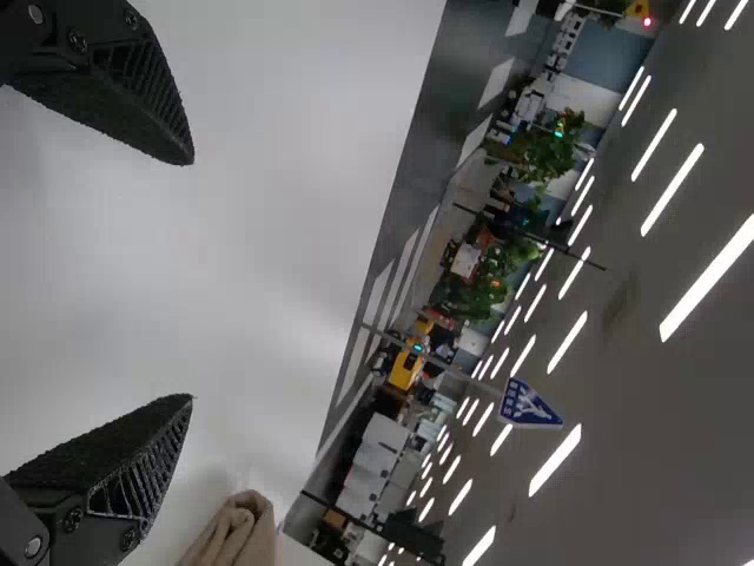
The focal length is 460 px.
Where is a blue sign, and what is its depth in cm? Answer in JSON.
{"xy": [527, 405], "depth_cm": 354.7}
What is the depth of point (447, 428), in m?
10.715
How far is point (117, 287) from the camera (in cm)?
23.5
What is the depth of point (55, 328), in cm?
21.0
